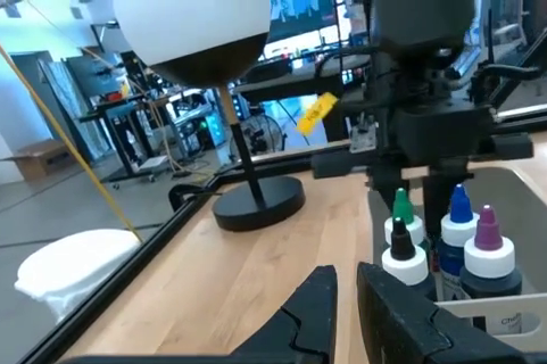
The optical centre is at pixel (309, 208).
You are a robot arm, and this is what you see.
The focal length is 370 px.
Prompt: Using the camera axes x forward, y right, z down, what are the x, y, z coordinates of the blue-tipped bottle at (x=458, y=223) in centimeters?
Response: (25.6, 10.4, 1.0)

